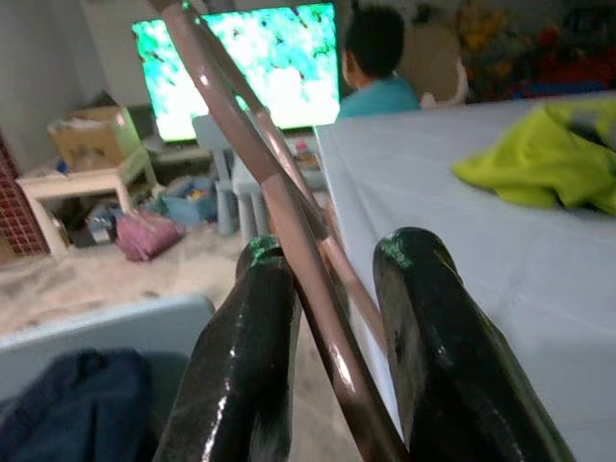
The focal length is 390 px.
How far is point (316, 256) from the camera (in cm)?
8.3
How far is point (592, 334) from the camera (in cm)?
21.9
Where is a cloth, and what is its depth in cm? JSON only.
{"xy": [554, 158], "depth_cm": 36.0}
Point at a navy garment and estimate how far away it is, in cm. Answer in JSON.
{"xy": [84, 411], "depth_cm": 33.2}
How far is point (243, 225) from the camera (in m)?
1.42
